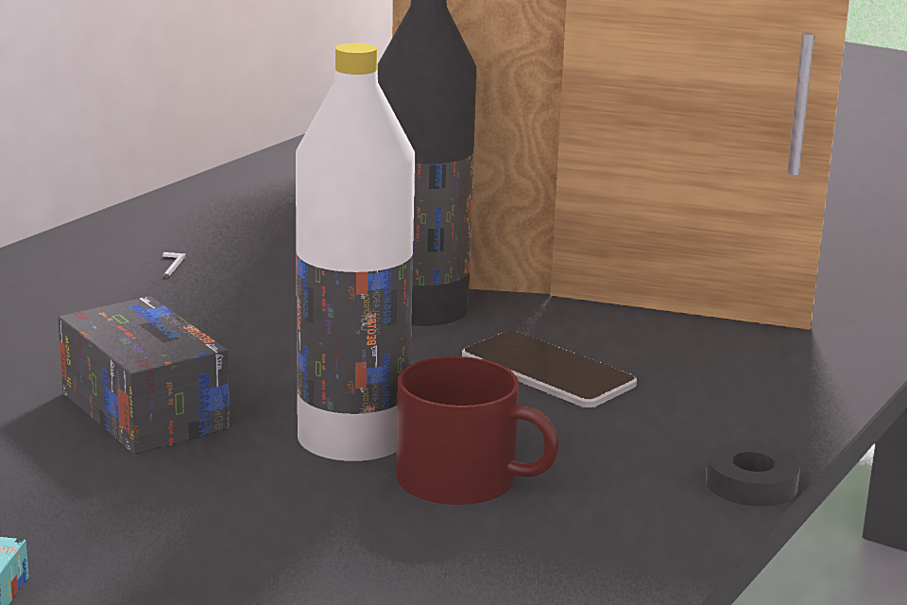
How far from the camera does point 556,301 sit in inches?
62.99

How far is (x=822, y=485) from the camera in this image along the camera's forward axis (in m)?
1.292

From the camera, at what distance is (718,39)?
1473mm

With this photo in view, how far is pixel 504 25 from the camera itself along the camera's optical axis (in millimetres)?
1523

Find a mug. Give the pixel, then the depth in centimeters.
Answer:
(463, 436), 120.4 centimeters

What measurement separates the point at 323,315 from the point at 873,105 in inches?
50.53

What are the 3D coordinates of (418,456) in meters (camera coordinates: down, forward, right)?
(0.112, 1.221, -0.026)

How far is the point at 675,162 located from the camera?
1.524 m

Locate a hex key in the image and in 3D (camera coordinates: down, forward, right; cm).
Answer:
(176, 264), at (-3.8, 164.8, -27.3)

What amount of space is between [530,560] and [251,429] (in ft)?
0.935

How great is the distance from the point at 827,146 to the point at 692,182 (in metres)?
0.125

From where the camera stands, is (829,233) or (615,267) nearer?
(615,267)

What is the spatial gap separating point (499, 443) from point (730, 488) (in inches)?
6.92

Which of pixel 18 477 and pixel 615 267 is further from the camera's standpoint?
pixel 615 267

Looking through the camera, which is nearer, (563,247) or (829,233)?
(563,247)

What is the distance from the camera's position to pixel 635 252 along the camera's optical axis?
1.566 metres

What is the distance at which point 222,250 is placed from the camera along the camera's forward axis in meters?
1.702

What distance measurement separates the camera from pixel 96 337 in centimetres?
131.5

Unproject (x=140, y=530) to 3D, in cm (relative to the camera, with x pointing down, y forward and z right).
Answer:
(16.0, 117.7, -22.0)
